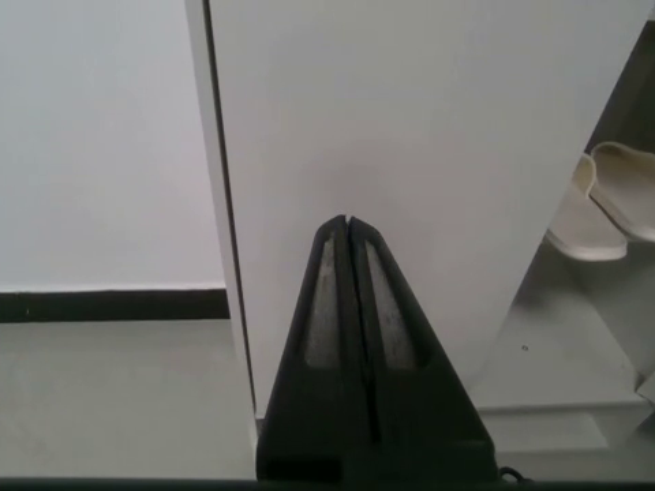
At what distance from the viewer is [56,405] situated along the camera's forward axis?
68.5 centimetres

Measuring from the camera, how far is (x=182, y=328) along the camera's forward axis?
793mm

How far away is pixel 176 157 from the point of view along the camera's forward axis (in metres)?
0.613

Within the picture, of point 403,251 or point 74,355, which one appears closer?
point 403,251

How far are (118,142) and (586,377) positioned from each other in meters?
0.705

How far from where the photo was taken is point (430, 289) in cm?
39.3

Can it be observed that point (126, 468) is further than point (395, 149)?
Yes

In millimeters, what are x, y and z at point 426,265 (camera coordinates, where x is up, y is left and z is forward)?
(-17, -81, 374)

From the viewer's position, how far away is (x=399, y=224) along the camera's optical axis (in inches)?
13.47

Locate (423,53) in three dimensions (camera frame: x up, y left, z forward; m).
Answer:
(0.111, -0.055, 0.262)

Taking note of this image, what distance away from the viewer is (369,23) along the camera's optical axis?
0.248 metres

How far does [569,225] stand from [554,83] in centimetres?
22.4

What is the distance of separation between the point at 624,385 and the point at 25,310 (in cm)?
93.8

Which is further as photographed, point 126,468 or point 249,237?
point 126,468

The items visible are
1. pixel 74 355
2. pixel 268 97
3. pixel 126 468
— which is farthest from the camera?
pixel 74 355

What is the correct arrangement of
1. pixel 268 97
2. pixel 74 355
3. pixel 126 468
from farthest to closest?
pixel 74 355 > pixel 126 468 > pixel 268 97

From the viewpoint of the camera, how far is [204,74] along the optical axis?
0.821 feet

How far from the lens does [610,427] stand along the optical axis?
672 millimetres

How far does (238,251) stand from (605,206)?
40.6cm

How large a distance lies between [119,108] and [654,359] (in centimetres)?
75.7

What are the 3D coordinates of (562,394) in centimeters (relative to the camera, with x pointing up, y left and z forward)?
(-19.5, -30.6, 59.1)

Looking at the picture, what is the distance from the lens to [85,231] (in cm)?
68.0

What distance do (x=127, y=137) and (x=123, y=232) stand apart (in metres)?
0.166
